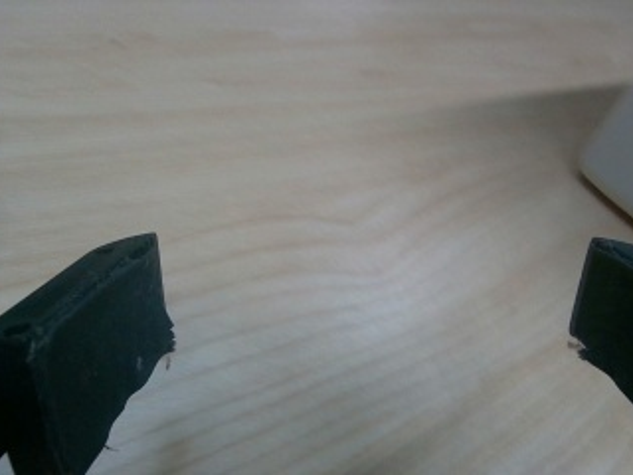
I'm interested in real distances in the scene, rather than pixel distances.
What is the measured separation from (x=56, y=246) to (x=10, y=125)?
6.9 cm

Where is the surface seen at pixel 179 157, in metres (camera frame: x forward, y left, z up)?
(0.181, 0.057, 0.033)

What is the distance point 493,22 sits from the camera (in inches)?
14.16

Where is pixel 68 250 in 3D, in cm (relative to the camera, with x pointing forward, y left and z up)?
(14.4, 8.2, -0.4)

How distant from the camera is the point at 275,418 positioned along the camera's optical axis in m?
0.120

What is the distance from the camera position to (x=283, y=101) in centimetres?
22.0

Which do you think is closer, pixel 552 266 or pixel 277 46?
pixel 552 266

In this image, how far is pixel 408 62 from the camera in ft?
0.908

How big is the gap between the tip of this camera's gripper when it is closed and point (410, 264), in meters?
0.057

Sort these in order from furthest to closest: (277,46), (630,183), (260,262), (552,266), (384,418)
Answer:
(277,46) > (630,183) > (552,266) > (260,262) > (384,418)

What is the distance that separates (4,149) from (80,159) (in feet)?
0.089

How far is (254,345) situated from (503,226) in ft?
0.403

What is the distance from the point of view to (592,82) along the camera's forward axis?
31.8cm

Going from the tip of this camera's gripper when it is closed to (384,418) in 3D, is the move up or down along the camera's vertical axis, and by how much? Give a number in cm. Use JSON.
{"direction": "down", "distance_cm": 4.5}

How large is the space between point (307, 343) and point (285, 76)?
0.518 feet

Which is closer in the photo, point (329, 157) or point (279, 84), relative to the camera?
point (329, 157)

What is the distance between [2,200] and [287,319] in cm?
10.8

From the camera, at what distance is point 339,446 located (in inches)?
4.62

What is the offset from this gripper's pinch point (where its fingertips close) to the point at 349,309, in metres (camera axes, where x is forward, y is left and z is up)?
(0.034, 0.002, -0.017)

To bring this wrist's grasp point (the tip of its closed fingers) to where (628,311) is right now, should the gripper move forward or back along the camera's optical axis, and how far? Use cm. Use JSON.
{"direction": "back", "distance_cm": 3.6}

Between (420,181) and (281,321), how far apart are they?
0.100 m

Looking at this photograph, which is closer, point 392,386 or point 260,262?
point 392,386

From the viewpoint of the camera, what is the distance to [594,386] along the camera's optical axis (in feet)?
0.465

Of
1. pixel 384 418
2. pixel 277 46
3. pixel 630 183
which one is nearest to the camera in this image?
pixel 384 418

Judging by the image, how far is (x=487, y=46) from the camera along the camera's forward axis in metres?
0.322

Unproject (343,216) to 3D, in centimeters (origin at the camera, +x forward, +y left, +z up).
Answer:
(17.5, -1.1, 0.8)

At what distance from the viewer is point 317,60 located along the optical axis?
0.833 feet
